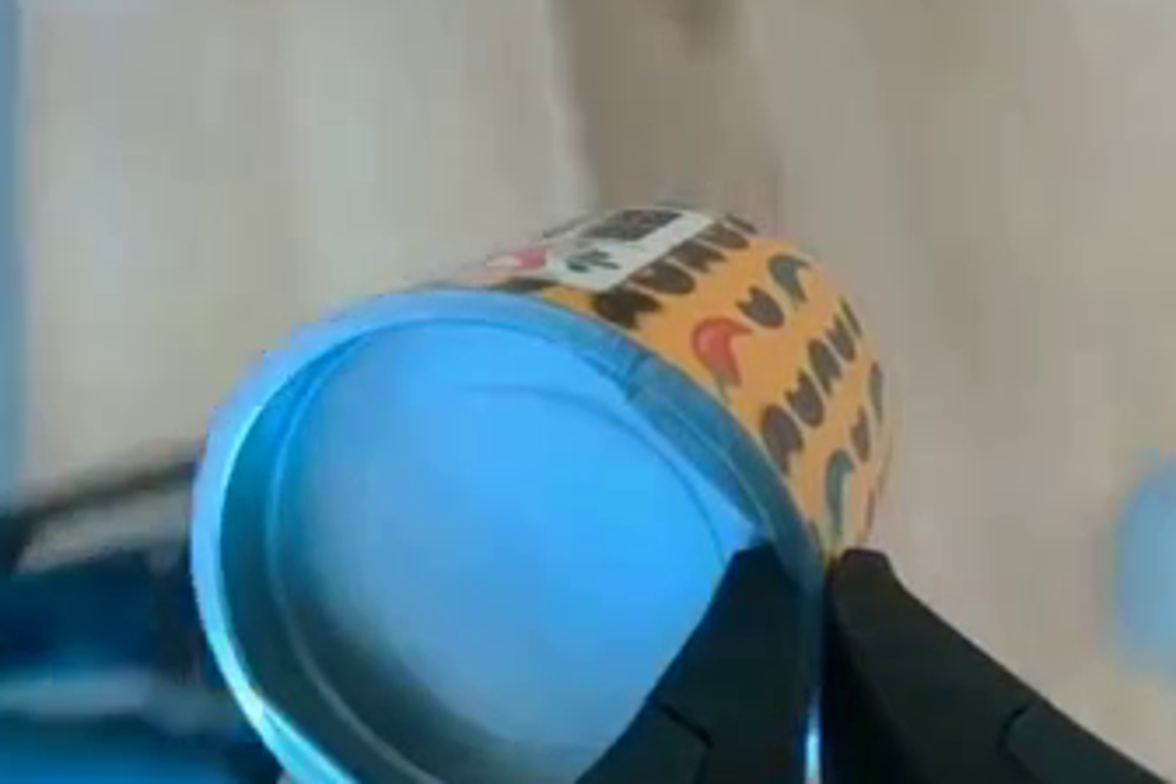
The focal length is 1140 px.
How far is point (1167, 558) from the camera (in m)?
0.387
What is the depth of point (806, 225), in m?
0.458
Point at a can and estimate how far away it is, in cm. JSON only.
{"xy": [512, 449], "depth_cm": 11.9}
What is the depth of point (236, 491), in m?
0.118
